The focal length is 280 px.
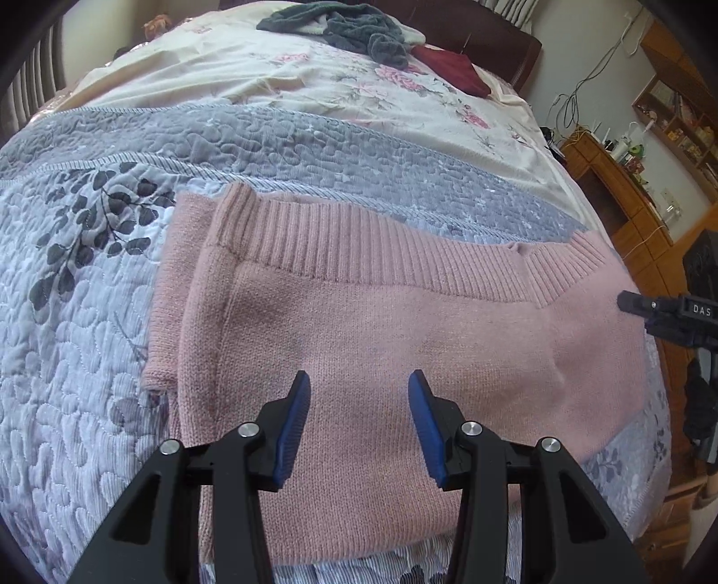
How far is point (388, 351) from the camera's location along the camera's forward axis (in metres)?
0.184

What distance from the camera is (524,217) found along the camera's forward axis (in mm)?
390

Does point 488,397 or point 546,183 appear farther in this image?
point 546,183

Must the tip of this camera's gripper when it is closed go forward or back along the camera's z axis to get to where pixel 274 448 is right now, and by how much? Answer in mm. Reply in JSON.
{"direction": "back", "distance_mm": 59}

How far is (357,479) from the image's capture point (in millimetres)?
141

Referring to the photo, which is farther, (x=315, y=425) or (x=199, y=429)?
(x=315, y=425)

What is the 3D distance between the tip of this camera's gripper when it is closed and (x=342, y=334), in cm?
5.4

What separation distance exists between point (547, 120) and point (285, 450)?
7.850 feet

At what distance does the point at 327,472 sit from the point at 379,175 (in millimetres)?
333

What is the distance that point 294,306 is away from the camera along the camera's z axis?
17.9 cm

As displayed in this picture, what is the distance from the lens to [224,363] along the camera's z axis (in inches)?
5.33

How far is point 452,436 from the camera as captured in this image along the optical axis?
0.076 metres

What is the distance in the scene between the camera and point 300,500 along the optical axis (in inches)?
4.81

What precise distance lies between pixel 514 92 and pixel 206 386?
5.523 ft

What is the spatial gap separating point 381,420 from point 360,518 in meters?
0.066

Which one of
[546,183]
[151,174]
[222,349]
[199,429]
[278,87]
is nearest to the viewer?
[199,429]

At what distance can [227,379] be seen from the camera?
13.3cm

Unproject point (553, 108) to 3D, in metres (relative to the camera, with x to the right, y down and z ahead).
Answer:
(1.437, -1.449, 1.241)

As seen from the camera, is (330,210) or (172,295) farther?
(330,210)

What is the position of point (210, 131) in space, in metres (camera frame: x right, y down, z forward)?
(-0.167, -0.195, 0.231)

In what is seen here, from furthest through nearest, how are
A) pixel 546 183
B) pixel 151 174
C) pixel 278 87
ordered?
pixel 546 183 → pixel 278 87 → pixel 151 174

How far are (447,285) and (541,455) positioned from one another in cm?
17.8

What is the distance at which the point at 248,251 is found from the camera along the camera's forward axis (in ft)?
0.570

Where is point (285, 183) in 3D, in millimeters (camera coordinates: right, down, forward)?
(-77, -128, 262)

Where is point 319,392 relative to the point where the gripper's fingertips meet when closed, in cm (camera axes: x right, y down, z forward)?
(-2.3, 1.7, 2.7)

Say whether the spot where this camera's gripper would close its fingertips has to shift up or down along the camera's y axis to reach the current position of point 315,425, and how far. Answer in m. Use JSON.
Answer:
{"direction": "down", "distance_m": 0.036}

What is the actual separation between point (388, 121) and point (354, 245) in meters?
0.299
